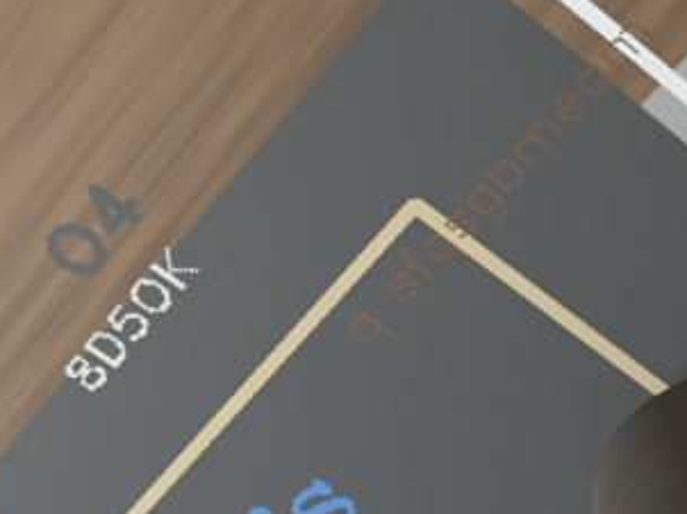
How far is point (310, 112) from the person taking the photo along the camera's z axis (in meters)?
0.235

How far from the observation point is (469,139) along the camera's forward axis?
9.39 inches

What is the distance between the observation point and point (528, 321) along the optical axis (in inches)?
10.05

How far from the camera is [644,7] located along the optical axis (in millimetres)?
229

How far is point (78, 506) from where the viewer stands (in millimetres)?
269

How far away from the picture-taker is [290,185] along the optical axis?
241 millimetres
